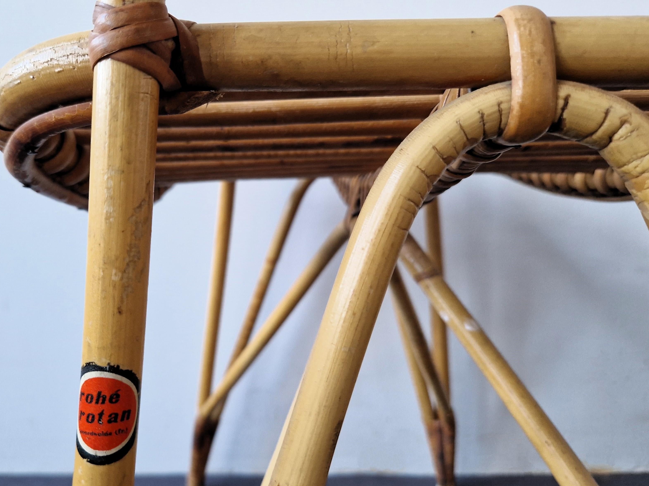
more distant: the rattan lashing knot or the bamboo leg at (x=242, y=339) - the bamboo leg
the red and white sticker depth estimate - 28.8cm
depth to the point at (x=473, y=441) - 85.3cm
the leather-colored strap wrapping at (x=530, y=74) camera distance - 29.2cm
